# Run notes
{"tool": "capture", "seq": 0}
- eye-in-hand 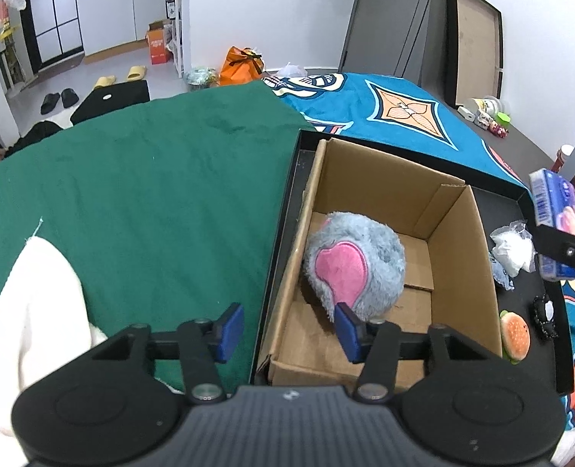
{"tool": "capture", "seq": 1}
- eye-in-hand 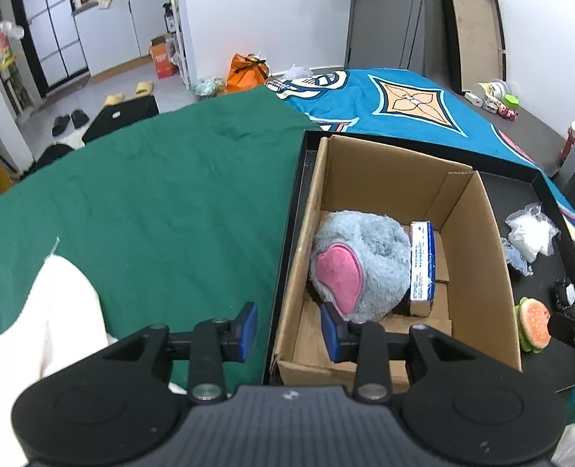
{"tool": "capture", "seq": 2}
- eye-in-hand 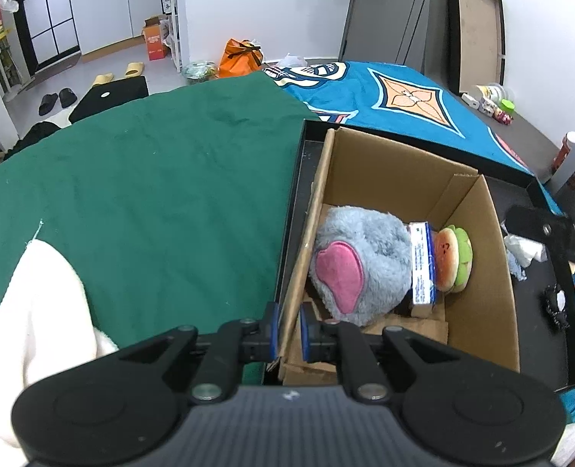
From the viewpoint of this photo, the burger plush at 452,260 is 8.2 inches away.
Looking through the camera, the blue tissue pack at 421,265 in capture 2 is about 8.2 inches away.
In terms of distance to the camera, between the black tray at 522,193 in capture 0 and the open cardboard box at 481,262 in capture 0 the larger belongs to the black tray.
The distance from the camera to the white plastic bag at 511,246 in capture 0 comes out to 10.9 inches.
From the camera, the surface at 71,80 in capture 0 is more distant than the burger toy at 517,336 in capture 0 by 50.4 inches.
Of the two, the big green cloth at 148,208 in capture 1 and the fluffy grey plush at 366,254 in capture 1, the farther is the big green cloth.
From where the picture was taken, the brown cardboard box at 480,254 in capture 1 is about 7.8 inches away.
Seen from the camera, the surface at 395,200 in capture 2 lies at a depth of 10.9 inches.
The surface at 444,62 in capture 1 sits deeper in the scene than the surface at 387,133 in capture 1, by 7.7 inches.
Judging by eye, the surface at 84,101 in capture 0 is 33.9 inches from the camera.
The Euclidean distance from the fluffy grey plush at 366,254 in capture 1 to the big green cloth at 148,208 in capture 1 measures 11.2 inches.
